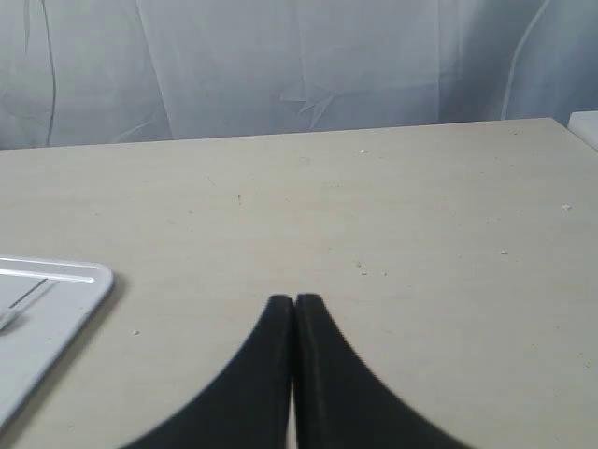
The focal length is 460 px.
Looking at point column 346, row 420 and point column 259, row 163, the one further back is point column 259, row 163.
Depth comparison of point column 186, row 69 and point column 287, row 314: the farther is point column 186, row 69.
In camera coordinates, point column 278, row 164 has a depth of six hundred six millimetres.
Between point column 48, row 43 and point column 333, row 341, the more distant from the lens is point column 48, row 43.
